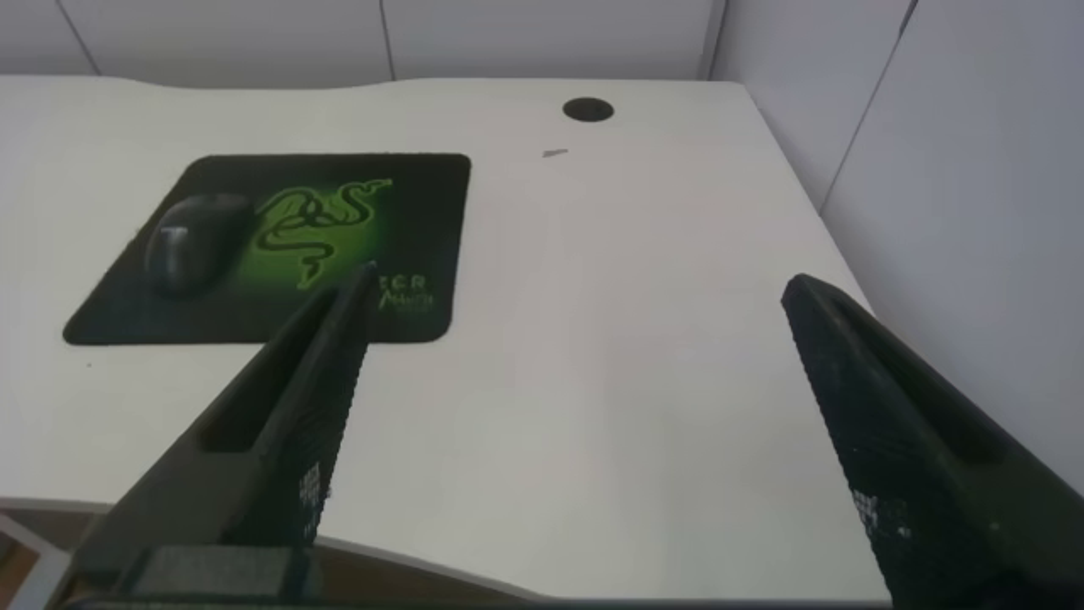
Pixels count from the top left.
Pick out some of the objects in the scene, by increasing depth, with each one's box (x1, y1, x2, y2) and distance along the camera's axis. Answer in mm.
- black computer mouse: [144, 193, 256, 298], 424 mm
- black green mouse pad: [64, 154, 471, 344], 485 mm

